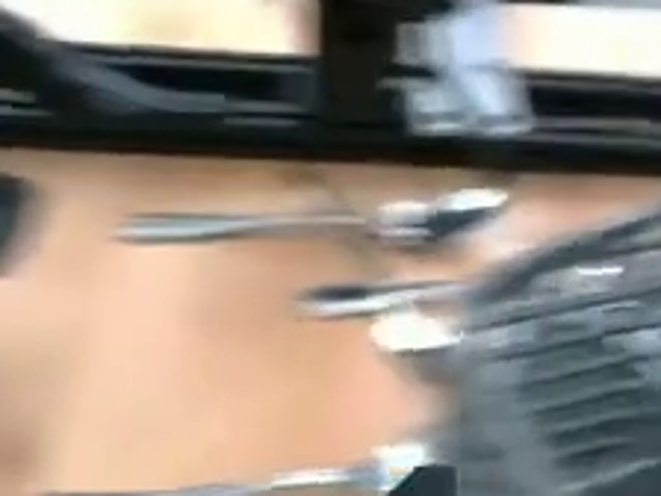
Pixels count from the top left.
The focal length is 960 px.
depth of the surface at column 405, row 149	0.518 m
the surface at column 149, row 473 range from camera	0.373 m
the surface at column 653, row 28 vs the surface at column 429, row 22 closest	the surface at column 429, row 22
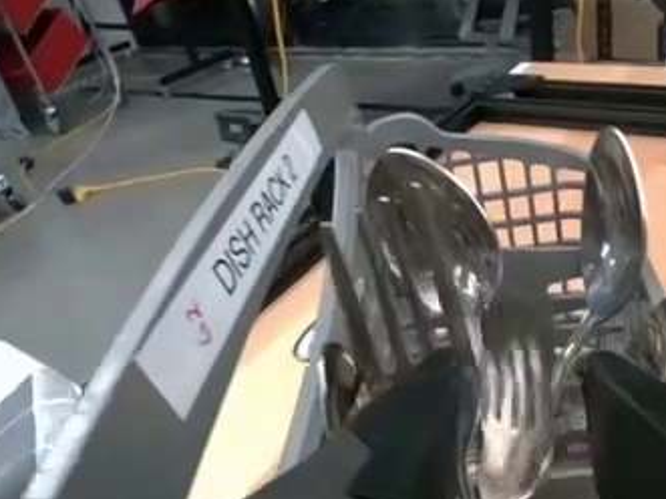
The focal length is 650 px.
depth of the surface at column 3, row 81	3.913 m
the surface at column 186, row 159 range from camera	3.219 m
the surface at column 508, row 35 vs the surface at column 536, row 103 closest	the surface at column 536, row 103
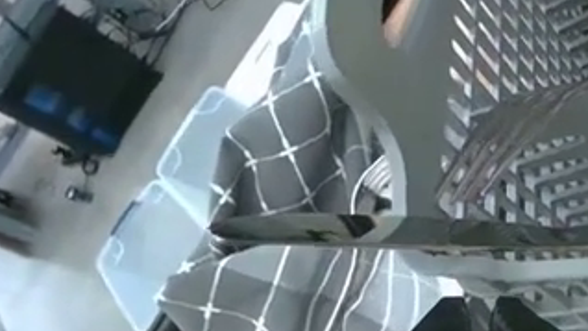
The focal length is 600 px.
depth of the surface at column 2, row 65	2.767 m
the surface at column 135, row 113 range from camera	2.978 m
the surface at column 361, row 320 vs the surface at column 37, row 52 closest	the surface at column 361, row 320
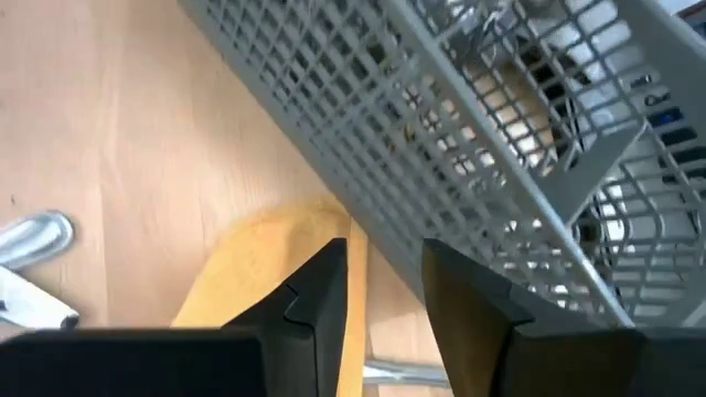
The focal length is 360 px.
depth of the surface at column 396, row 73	0.144 m
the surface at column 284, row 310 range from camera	0.063 m
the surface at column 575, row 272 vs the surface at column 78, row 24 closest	the surface at column 575, row 272
